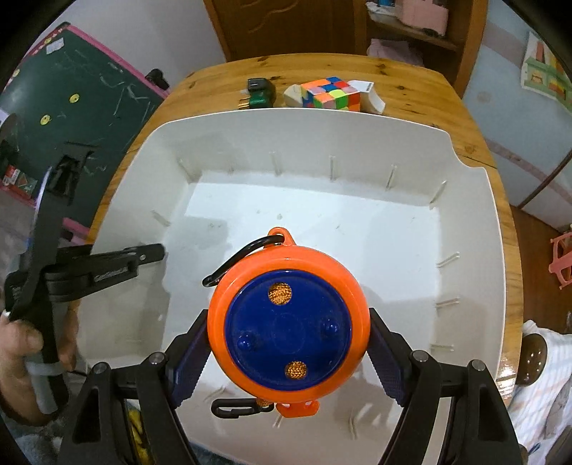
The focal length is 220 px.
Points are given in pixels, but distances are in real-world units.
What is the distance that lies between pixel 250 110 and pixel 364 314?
172 millimetres

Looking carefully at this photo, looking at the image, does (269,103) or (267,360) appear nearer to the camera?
(267,360)

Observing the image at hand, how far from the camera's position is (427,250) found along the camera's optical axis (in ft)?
0.596

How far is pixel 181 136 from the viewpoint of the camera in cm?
19.2

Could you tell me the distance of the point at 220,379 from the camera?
0.175 m

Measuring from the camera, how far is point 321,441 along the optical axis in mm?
141

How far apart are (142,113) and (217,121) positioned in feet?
1.865

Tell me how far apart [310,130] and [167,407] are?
0.198 metres

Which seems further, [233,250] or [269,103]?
[269,103]

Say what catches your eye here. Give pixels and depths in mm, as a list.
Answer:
- colourful puzzle cube [330,93]: 202 mm
- large white bin [321,136]: 168 mm

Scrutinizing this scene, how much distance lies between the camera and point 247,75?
0.345 m

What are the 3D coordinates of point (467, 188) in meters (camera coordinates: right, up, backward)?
(0.145, 0.052, -0.131)

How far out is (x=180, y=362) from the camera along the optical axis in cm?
6.9

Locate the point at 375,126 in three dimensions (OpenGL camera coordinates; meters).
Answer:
(0.068, 0.100, -0.144)

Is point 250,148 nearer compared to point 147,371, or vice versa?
point 147,371

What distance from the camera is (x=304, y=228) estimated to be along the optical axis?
0.209m

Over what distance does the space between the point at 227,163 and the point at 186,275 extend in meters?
0.130

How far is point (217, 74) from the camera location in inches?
14.75
